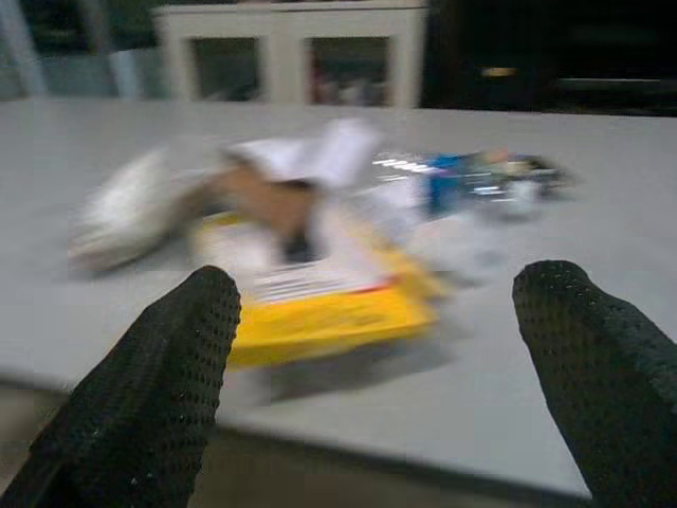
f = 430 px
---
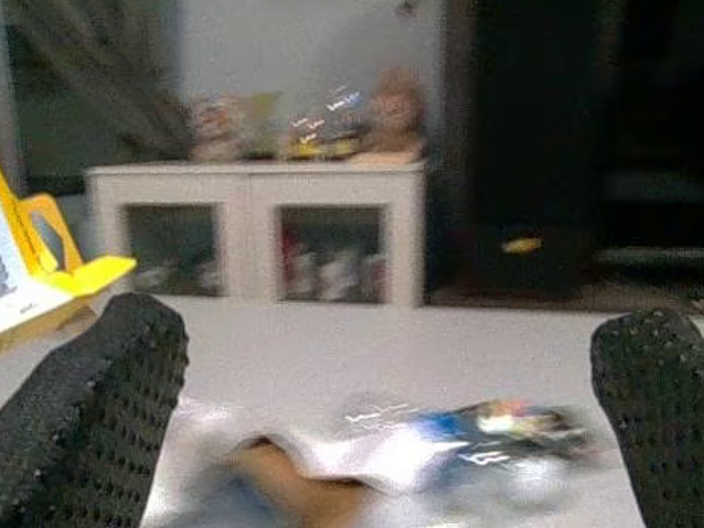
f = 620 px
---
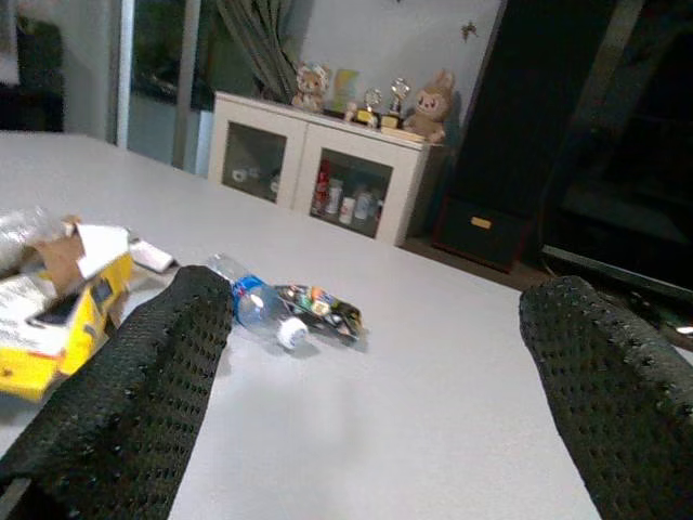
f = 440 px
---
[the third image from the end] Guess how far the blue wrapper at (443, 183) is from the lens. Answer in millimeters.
365 mm.

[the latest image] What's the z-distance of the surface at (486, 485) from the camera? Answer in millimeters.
327 mm.

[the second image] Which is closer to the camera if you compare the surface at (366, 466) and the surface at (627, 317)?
The surface at (627, 317).

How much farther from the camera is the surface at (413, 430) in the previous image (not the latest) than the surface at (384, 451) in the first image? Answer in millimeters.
163 mm.

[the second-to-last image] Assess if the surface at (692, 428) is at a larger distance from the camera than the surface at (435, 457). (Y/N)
N.

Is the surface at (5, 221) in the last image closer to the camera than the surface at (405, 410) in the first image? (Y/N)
N.

